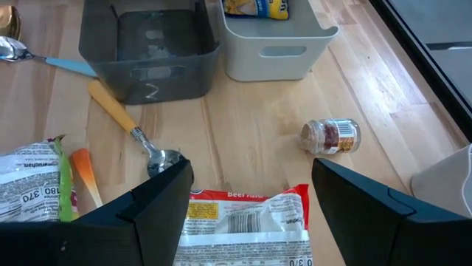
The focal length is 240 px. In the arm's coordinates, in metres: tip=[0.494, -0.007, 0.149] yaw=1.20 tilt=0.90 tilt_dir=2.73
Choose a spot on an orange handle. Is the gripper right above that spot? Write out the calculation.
Orange handle: at (99, 92)
Where the gripper would land: (239, 222)
Error right in the image ≈ -0.172 m
Error up in the image ≈ 0.152 m
Image right, in the arm's axes = (cos(yaw), sin(yaw)) = (cos(1.20), sin(1.20)) = (0.362, 0.932)
Image up, in the arm's axes = (-sin(yaw), cos(yaw)) = (-0.932, 0.362)
Move = error right * image right + error up * image up = -0.172 * (0.362, 0.932) + 0.152 * (-0.932, 0.362) = (-0.204, -0.105) m
Goal = tip + move = (0.494, -0.007) + (-0.204, -0.105) = (0.290, -0.112) m
Length of the move = sqrt((-0.204)^2 + (-0.105)^2) = 0.229 m
Lined up (within 0.02 m)? 0.229 >= 0.02, so no
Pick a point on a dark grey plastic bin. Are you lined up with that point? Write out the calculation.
Dark grey plastic bin: at (150, 46)
Where the gripper would land: (239, 222)
Error right in the image ≈ -0.127 m
Error up in the image ≈ 0.243 m
Image right, in the arm's axes = (cos(yaw), sin(yaw)) = (cos(1.20), sin(1.20)) = (0.362, 0.932)
Image up, in the arm's axes = (-sin(yaw), cos(yaw)) = (-0.932, 0.362)
Move = error right * image right + error up * image up = -0.127 * (0.362, 0.932) + 0.243 * (-0.932, 0.362) = (-0.272, -0.030) m
Goal = tip + move = (0.494, -0.007) + (-0.272, -0.030) = (0.222, -0.037) m
Length of the move = sqrt((-0.272)^2 + (-0.030)^2) = 0.274 m
Lined up (within 0.02 m)? 0.274 >= 0.02, so no
